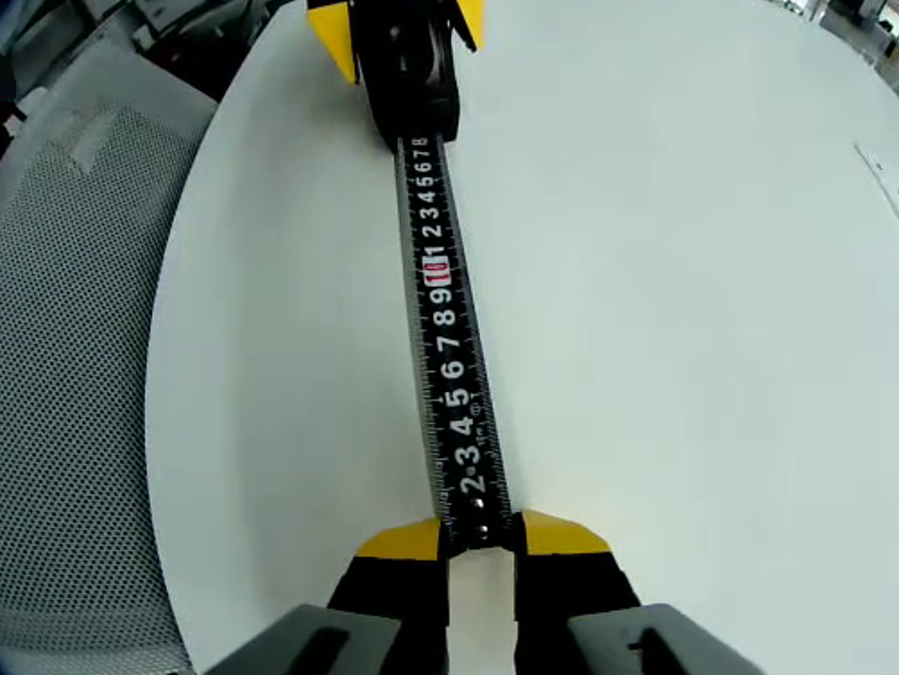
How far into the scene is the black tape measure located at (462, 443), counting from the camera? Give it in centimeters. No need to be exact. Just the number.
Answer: 12
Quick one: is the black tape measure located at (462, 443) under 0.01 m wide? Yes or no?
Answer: No.
